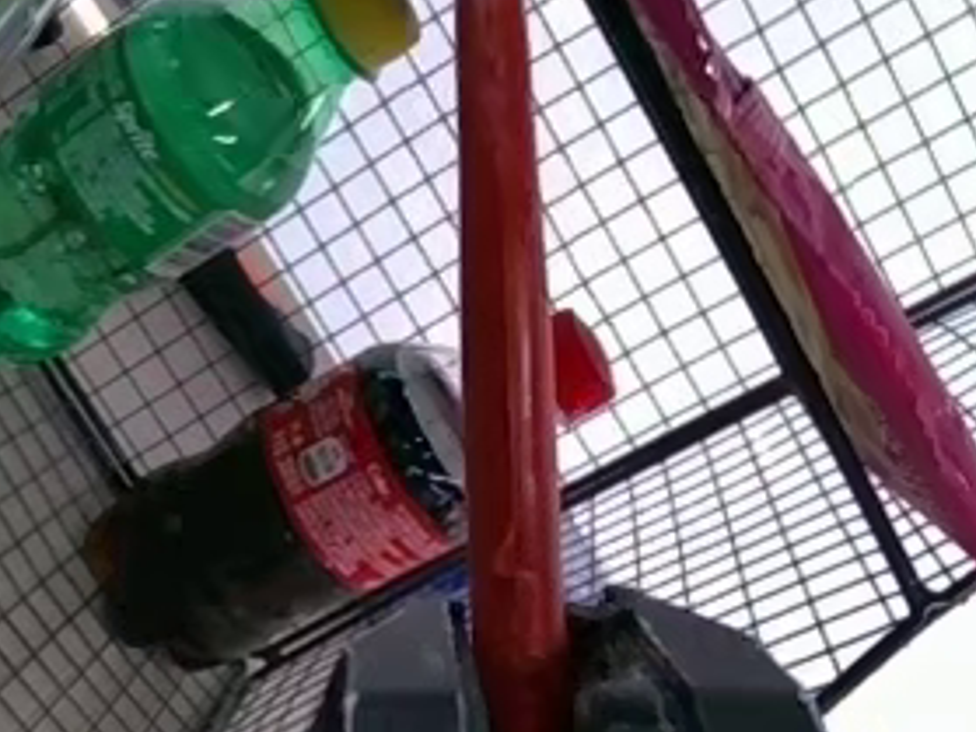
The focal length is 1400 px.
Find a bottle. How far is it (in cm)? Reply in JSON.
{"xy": [152, 152], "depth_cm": 34.7}
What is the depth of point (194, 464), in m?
0.403
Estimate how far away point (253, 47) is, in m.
0.343
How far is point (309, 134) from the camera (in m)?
0.355
